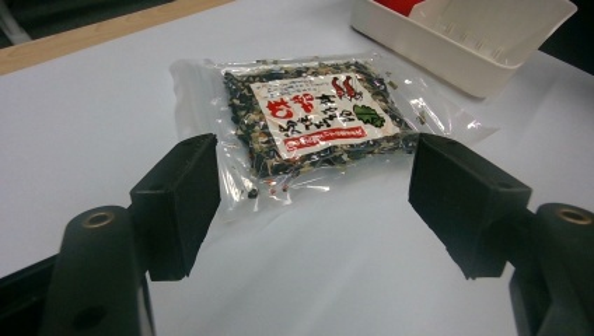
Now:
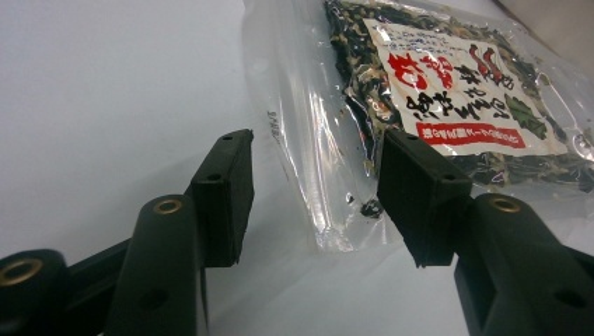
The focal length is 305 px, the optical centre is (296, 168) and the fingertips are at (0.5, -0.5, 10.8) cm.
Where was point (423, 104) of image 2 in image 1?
[290, 127]
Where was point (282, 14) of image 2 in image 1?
[197, 97]
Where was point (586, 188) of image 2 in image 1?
[410, 151]
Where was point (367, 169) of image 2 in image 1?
[251, 173]
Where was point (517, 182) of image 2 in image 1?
[359, 159]
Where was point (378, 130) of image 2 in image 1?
[260, 150]
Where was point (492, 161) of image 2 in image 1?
[335, 150]
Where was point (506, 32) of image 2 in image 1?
[366, 60]
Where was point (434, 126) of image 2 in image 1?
[297, 138]
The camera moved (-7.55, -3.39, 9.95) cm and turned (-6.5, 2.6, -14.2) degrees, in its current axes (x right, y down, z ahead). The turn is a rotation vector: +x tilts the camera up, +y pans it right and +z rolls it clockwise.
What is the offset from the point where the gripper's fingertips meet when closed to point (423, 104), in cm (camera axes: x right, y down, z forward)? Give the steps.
In image 1: (290, 127)
Lens distortion: small
Without the rotation = (290, 127) rotated by (6.5, -2.6, 14.2) degrees = (291, 89)
Shift in x = 291 - 423 = -132 px
Pixels from centre = 291 - 296 = -5 px
Depth = (focal length × move right - pixels from centre × move ahead) / shift = (305 × (-7.55) - (-5) × 9.95) / (-132) = (-2302.75 - (-49.75)) / (-132) = -2253 / (-132) = 17.1 cm
Right of the camera = (x - centre x) × depth / focal length = (423 - 296) × 17.1 / 305 = 7.1 cm
Down from the camera = (y - centre y) × depth / focal length = (104 - 168) × 17.1 / 305 = -3.6 cm
Offset = (right, down, depth) - fingertips = (7.1, -3.6, 17.1) - (0.5, -0.5, 10.8) = (6.6, -3.1, 6.3) cm
Between the fingers? no
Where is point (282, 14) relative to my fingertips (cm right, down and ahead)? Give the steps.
In image 1: (197, 97)
Lens distortion: small
Without the rotation = (197, 97) rotated by (6.5, -2.6, 14.2) degrees = (204, 33)
Shift in x = 204 - 282 = -78 px
Pixels from centre = 204 - 296 = -92 px
Depth = (focal length × move right - pixels from centre × move ahead) / shift = (305 × (-7.55) - (-92) × 9.95) / (-78) = (-2302.75 - (-915.4)) / (-78) = -1387.35 / (-78) = 17.8 cm
Right of the camera = (x - centre x) × depth / focal length = (282 - 296) × 17.8 / 305 = -0.8 cm
Down from the camera = (y - centre y) × depth / focal length = (14 - 168) × 17.8 / 305 = -9.0 cm
Offset = (right, down, depth) - fingertips = (-0.8, -9.0, 17.8) - (0.5, -0.5, 10.8) = (-1.3, -8.5, 7.0) cm
Between the fingers? no
